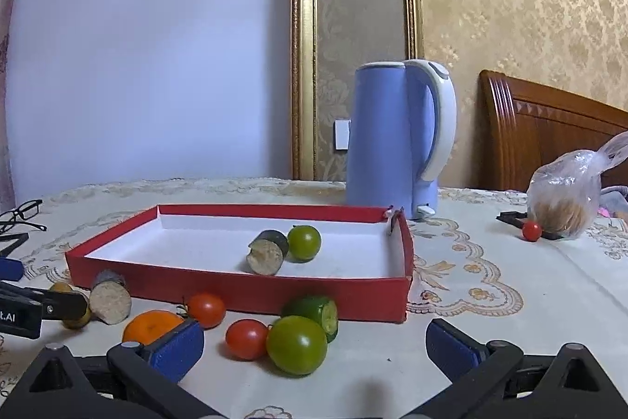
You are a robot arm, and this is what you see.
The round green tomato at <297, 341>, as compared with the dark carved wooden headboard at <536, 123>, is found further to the left in the image.
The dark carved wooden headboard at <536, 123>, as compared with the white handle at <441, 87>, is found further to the right in the image.
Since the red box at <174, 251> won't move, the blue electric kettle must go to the left in the image to meet it.
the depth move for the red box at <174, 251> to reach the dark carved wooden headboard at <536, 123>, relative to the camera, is farther
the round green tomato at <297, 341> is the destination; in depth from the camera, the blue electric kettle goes closer
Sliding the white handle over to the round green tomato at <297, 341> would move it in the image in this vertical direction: down.
